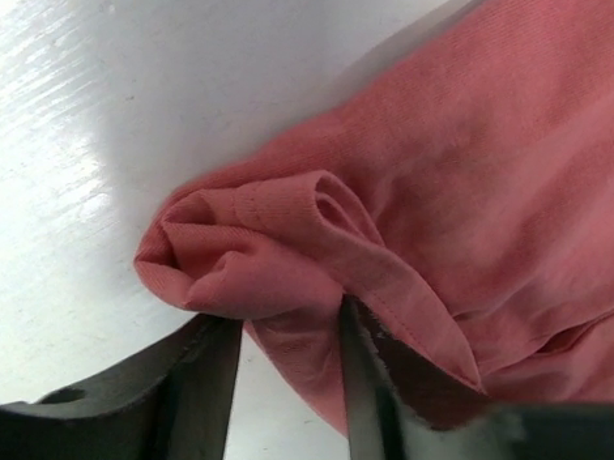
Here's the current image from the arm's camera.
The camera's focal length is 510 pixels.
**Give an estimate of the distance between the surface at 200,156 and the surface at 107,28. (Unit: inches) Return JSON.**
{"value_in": 1.3}

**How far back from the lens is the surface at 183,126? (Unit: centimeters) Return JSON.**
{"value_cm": 11.8}

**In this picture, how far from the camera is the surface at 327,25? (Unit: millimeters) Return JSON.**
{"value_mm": 112}

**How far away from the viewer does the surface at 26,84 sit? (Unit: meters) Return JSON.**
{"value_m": 0.105}

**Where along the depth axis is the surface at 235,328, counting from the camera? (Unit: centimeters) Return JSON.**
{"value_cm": 13.4}

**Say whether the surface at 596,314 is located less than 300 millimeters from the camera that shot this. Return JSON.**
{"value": true}

